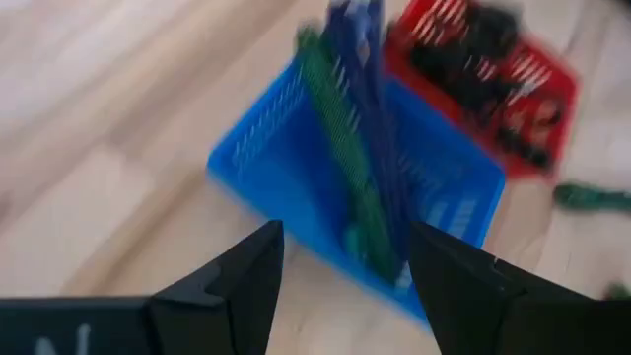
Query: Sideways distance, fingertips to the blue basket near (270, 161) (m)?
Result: It's 0.04 meters left.
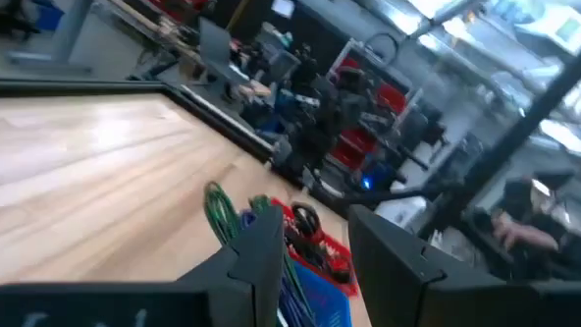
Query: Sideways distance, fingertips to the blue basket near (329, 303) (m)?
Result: It's 0.03 meters right.
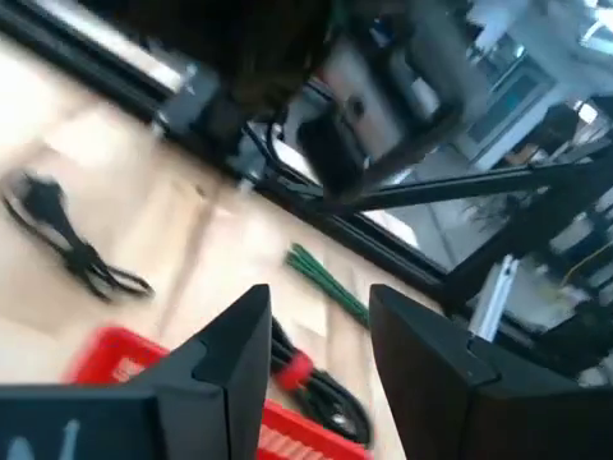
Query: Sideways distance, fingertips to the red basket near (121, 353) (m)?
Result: It's 0.08 meters left.
